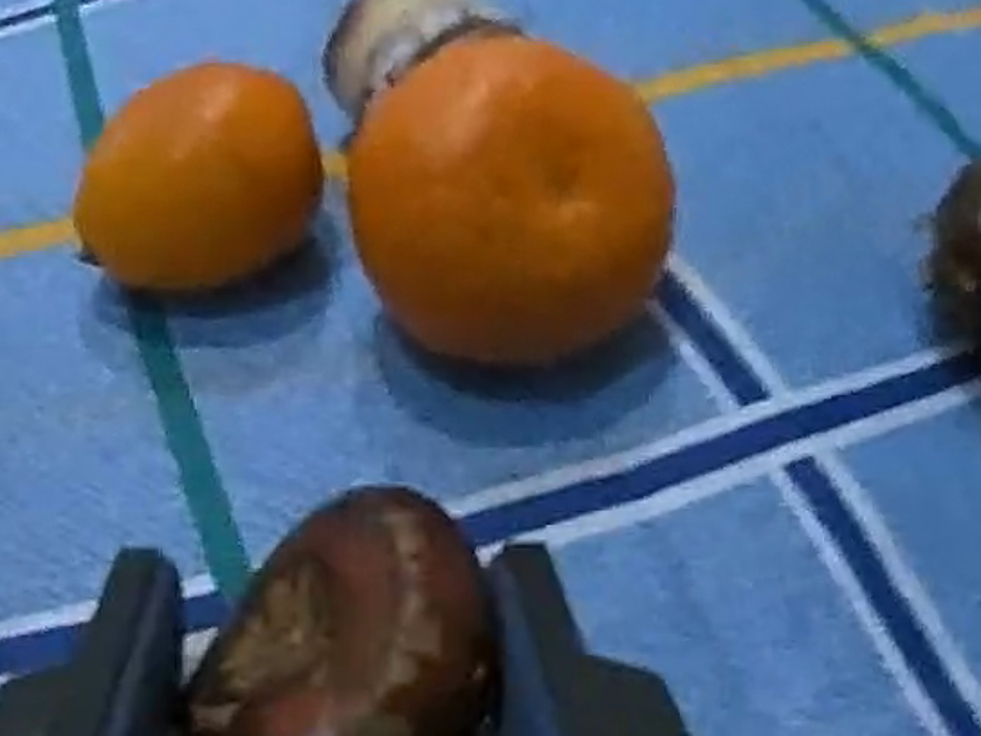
- Please state which is bigger in real life, the orange at 507,170 or the small dark brown chestnut-like fruit at 338,708.
- the orange
- If the orange at 507,170 marks the destination, how far should the small dark brown chestnut-like fruit at 338,708 travel left/right, up/down and forward/back as the camera sees it?
- right 2.2 centimetres, then up 5.7 centimetres, then forward 3.7 centimetres
